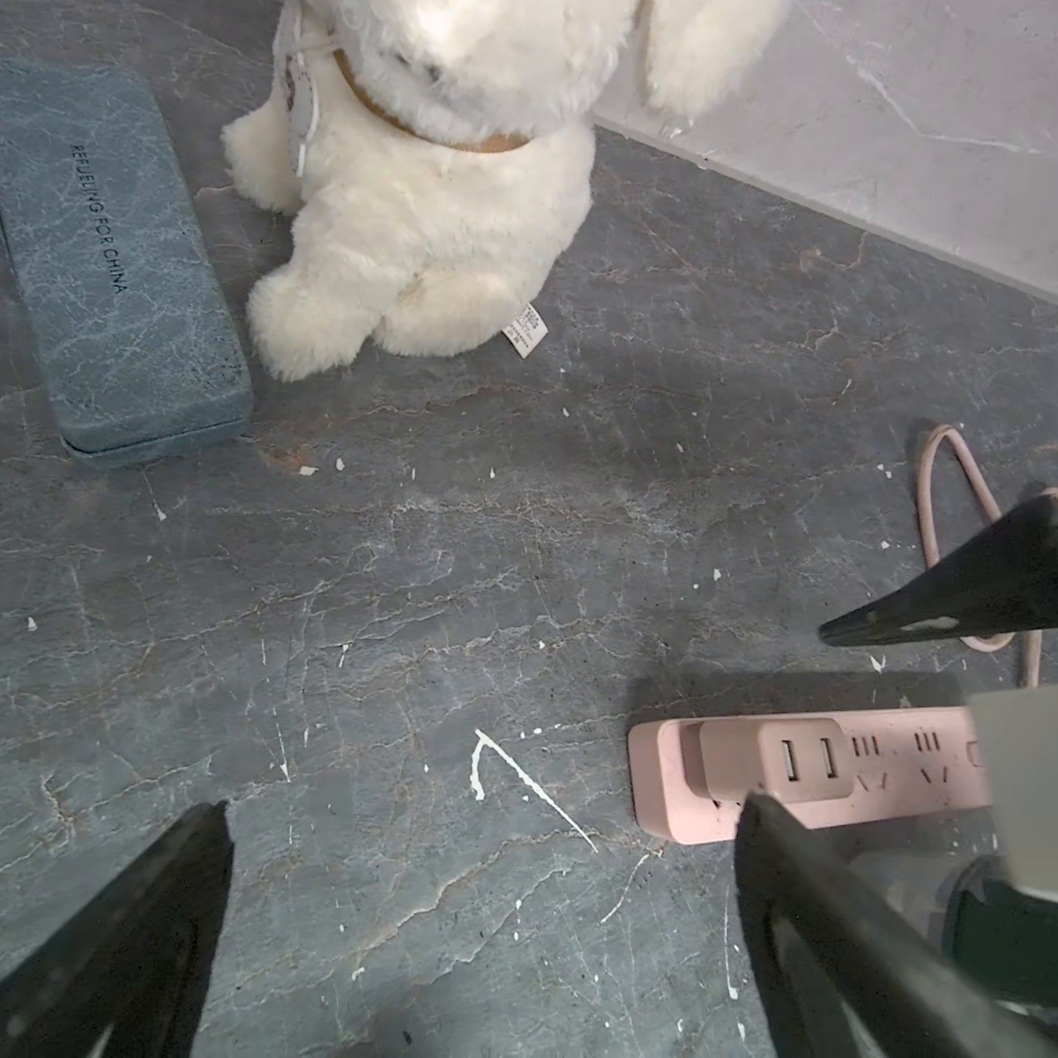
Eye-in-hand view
Input: Consider the pink plug cube @ <773, 762>. Is the blue-grey case @ <109, 266> to its right or its left in the image?
[1] right
[2] left
Output: 2
Input: quick one: in the image, would the pink plug cube @ <773, 762> go down or up to get to the blue-grey case @ <109, 266>?
[1] up
[2] down
Output: 1
